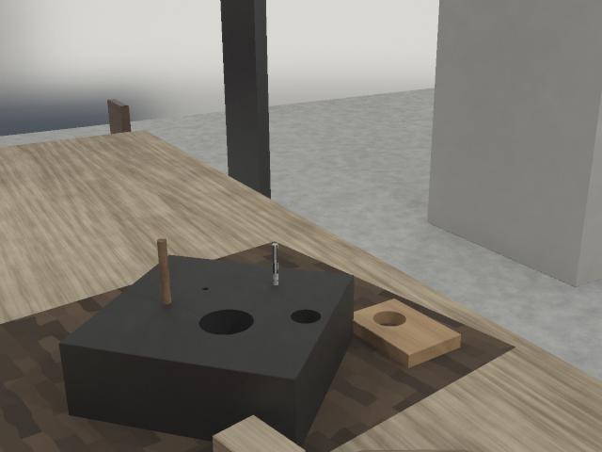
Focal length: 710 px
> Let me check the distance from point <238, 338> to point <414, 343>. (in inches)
About 7 inches.
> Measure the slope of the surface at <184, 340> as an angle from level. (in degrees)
About 0°.
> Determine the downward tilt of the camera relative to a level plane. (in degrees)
About 20°.
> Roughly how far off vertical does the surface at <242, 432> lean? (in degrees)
About 90°.
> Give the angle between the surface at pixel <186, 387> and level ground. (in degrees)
About 90°.
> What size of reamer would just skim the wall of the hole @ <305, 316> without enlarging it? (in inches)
About 1 inch.
